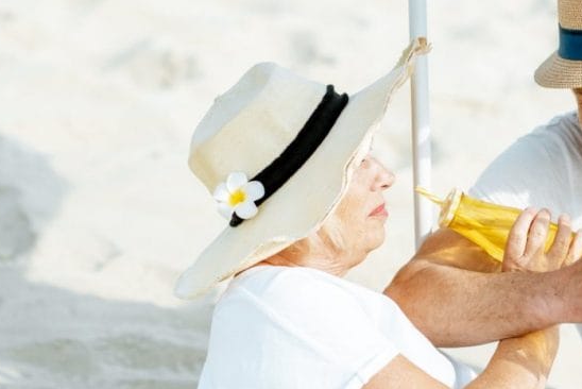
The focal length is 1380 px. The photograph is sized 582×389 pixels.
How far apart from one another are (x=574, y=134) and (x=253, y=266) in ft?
3.34

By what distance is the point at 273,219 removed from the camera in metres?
2.50

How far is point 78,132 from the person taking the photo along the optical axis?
5.18m

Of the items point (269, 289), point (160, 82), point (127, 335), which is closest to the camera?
point (269, 289)

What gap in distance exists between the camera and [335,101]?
264 cm

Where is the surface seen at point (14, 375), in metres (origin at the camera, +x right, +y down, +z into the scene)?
(-0.75, 0.49, 3.77)

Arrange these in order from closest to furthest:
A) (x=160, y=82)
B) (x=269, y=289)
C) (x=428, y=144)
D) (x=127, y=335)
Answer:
(x=269, y=289) → (x=428, y=144) → (x=127, y=335) → (x=160, y=82)

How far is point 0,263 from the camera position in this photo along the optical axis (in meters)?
4.32

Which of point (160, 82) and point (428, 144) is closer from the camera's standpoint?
point (428, 144)

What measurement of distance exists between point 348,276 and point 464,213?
1560mm

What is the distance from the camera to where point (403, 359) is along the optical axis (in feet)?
7.79

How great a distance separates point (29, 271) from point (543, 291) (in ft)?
7.06

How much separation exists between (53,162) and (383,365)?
2.84 m

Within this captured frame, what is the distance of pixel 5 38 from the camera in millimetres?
5756

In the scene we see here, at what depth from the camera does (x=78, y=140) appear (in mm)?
5125

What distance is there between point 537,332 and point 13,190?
261 centimetres

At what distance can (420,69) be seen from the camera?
312cm

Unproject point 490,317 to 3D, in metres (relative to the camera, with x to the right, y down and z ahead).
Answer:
(0.38, 0.24, 2.65)

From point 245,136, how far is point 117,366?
1501 millimetres

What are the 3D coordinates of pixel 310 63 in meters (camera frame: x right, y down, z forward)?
(0.08, -0.53, 5.64)

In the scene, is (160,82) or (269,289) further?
(160,82)

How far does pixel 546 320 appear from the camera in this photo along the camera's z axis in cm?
254
